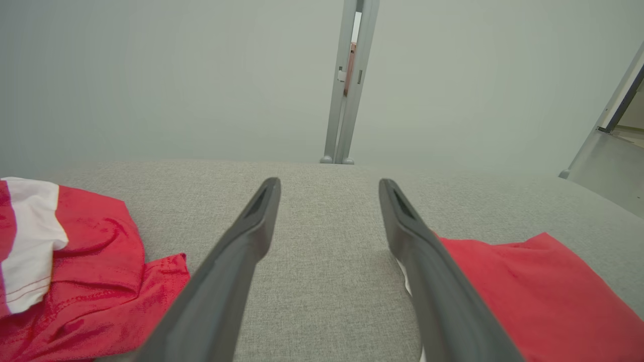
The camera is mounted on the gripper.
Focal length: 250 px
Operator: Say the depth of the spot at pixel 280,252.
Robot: Roughly 9.7 in
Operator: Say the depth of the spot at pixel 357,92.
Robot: Roughly 27.1 in
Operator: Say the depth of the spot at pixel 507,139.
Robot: Roughly 33.1 in
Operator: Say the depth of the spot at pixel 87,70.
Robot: Roughly 22.1 in
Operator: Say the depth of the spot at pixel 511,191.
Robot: Roughly 17.2 in
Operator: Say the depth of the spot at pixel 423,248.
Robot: Roughly 3.0 in
